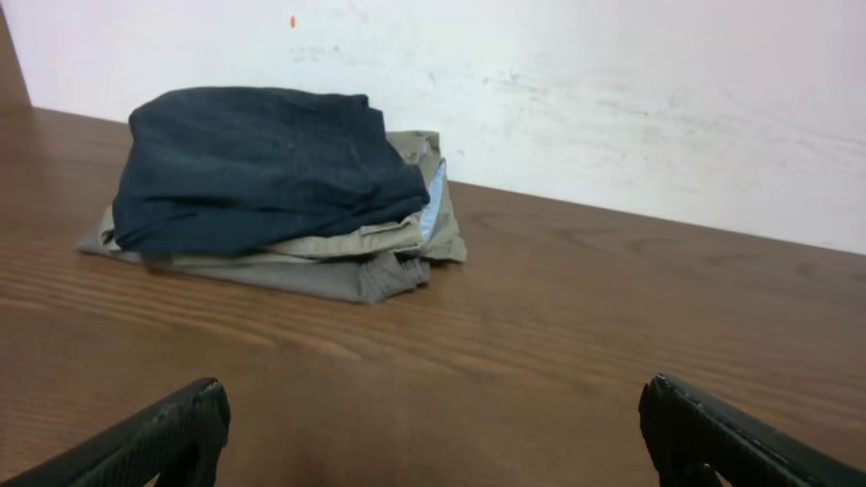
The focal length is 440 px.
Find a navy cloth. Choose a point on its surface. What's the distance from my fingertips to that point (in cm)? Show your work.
Where the fingertips would meet: at (432, 399), depth ≈ 9.5 cm
Navy cloth: at (265, 167), depth ≈ 38.1 cm
Ahead = object depth − fingertip depth = 38.1 − 9.5 = 28.6 cm
Right of the fingertips ≈ -14.7 cm
Down from the fingertips ≈ -10.1 cm
Straight-line distance = √(ahead² + right² + down²) = √(28.6² + (-14.7)² + (-10.1)²) = 33.7 cm
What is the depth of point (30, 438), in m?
0.23
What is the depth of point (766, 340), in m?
0.43
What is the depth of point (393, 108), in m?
0.57
